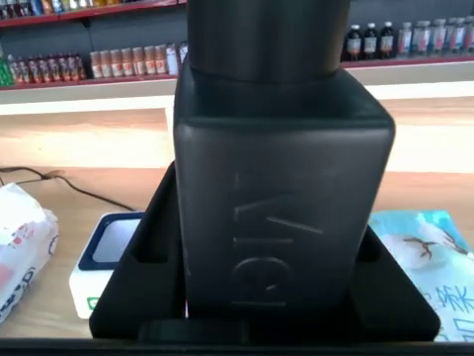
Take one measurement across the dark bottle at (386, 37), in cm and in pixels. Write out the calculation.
True span ≈ 16.8 cm
Opposite edges: (386, 22), (386, 57)
Span in the image = 57 - 22 = 35 px
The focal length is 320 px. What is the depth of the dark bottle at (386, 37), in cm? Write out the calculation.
Distance from the camera = focal length × true span / span in the image = 320 × 16.8 / 35 = 153.6 cm
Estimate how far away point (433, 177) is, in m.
0.51
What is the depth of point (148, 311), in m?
0.07
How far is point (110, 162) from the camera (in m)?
0.66
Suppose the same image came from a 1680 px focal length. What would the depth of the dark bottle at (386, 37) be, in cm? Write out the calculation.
Distance from the camera = focal length × true span / span in the image = 1680 × 16.8 / 35 = 806.4 cm
